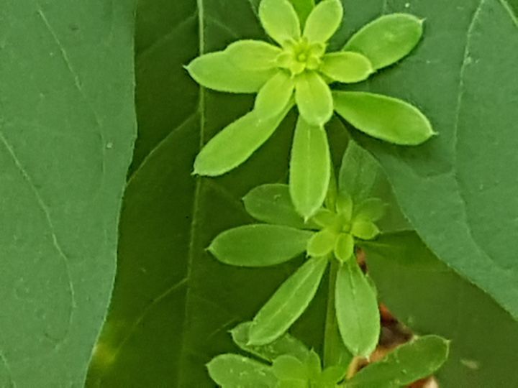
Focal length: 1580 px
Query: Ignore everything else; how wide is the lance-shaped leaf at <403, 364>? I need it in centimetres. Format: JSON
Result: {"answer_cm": 0.5}
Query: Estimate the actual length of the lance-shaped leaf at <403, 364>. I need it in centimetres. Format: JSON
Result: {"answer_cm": 1.6}
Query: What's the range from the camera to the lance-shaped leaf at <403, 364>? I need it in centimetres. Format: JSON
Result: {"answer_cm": 23.1}
